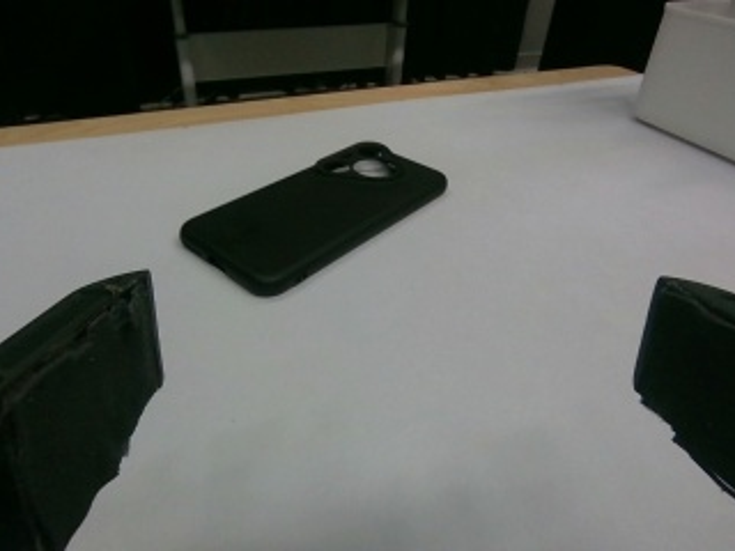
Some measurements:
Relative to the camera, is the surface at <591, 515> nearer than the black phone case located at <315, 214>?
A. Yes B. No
A.
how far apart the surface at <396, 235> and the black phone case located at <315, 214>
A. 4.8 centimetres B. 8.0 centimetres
A.
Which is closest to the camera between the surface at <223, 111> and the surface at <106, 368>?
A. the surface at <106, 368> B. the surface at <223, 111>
A.
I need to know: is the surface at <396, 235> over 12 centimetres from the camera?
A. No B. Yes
B.
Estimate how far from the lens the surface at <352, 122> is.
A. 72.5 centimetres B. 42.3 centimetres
B.
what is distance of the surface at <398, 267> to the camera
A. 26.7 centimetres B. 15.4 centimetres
A.
